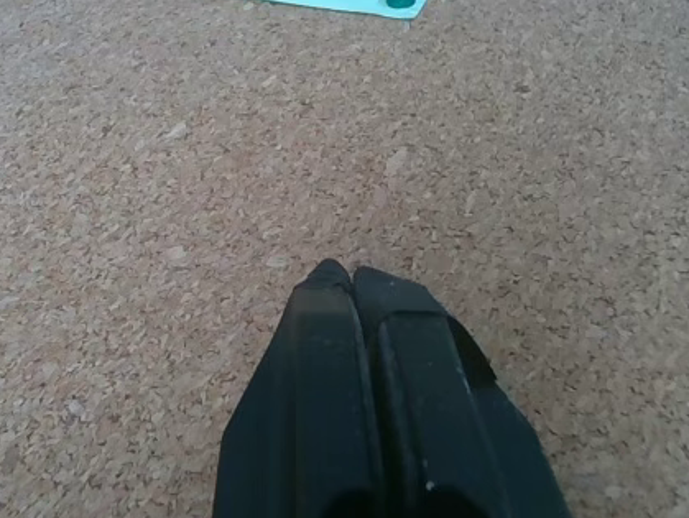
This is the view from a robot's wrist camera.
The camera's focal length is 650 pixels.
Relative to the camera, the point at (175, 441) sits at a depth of 9.5 cm.
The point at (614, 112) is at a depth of 13.5 cm.
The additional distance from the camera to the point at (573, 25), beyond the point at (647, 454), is 6.5 cm.
